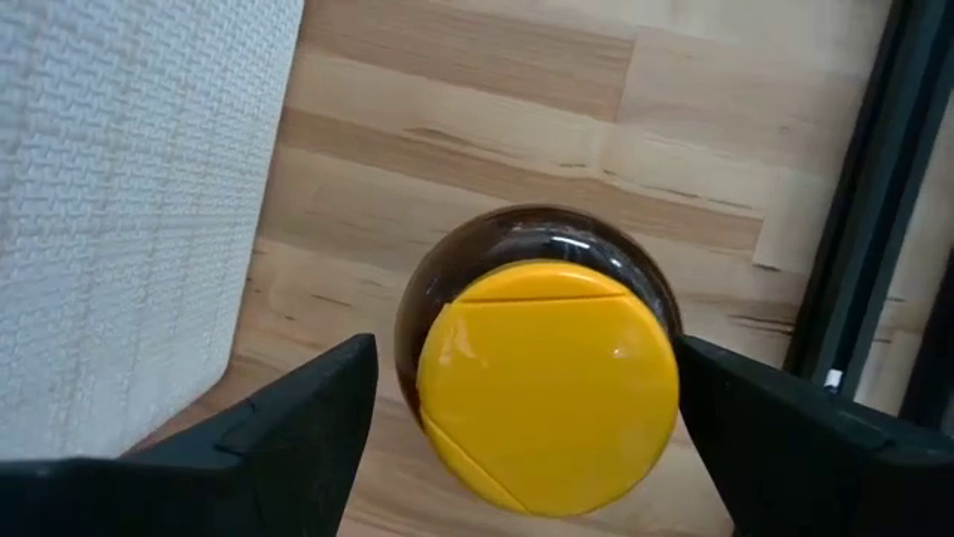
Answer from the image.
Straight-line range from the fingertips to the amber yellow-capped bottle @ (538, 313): 3 centimeters.
